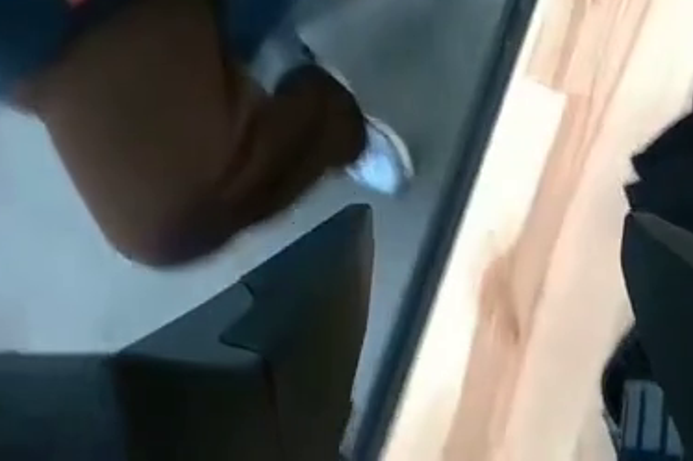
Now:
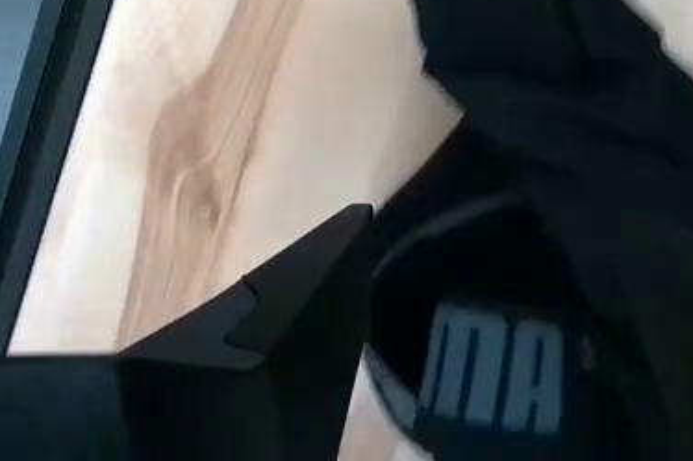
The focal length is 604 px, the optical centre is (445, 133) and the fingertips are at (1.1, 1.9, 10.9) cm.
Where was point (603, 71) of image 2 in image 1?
out of view
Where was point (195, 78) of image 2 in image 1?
[508, 250]
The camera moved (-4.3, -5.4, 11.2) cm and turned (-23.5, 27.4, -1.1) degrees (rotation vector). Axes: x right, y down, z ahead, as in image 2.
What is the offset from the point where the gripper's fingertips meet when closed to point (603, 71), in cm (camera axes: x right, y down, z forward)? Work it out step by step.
In image 1: out of view, so can't triangulate
Estimated depth: about 16.4 cm
Right of the camera = (x - centre x) * depth / focal length = (603 - 445) * 16.4 / 604 = 4.3 cm
Down from the camera = (y - centre y) * depth / focal length = (71 - 133) * 16.4 / 604 = -1.7 cm
Offset = (right, down, depth) - fingertips = (4.3, -1.7, 16.4) - (1.1, 1.9, 10.9) = (3.2, -3.6, 5.5) cm
Between the fingers? no
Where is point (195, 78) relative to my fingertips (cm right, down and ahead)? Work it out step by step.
In image 1: (508, 250)
Lens distortion: small
With the camera's turn undone = (508, 250) rotated by (23.5, -27.4, 1.1) degrees = (203, -9)
Disparity in y = -9 - 78 = -87 px
Pixels from centre = -9 - 133 = -142 px
Depth = (focal length * move down - pixels from centre * move ahead) / disparity = (604 * (-5.4) - (-142) * 11.2) / (-87) = (-3261.6 - (-1590.4)) / (-87) = -1671.2 / (-87) = 19.2 cm
Right of the camera = (x - centre x) * depth / focal length = (195 - 445) * 19.2 / 604 = -7.9 cm
Down from the camera = (y - centre y) * depth / focal length = (78 - 133) * 19.2 / 604 = -1.7 cm
Offset = (right, down, depth) - fingertips = (-7.9, -1.7, 19.2) - (1.1, 1.9, 10.9) = (-9.0, -3.6, 8.3) cm
Between the fingers? no
